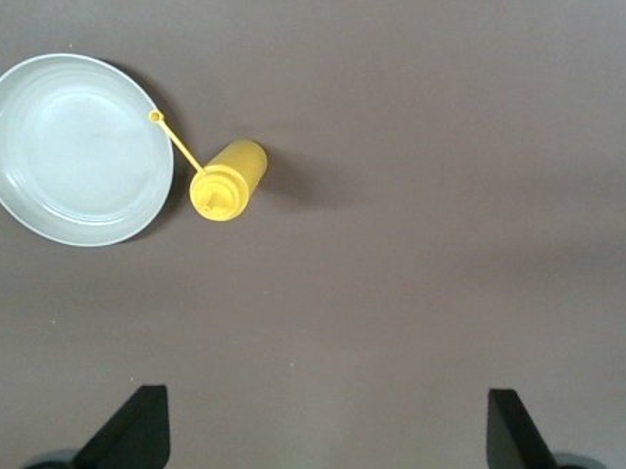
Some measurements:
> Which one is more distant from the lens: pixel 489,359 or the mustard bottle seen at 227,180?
pixel 489,359
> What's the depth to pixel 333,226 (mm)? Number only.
599
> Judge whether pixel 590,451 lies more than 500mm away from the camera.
yep
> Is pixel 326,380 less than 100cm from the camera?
yep
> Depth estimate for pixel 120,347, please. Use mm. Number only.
673
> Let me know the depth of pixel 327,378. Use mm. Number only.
662
